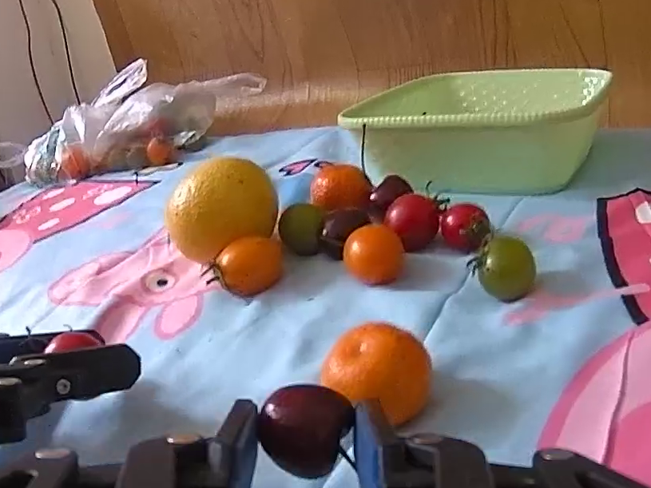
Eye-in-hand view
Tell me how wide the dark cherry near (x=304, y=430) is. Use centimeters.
~2.1 centimeters
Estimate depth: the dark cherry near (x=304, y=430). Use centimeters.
~13.3 centimeters
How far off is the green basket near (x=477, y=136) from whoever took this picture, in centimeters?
~33.2 centimeters
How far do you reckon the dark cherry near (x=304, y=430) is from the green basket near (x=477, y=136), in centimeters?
~25.2 centimeters
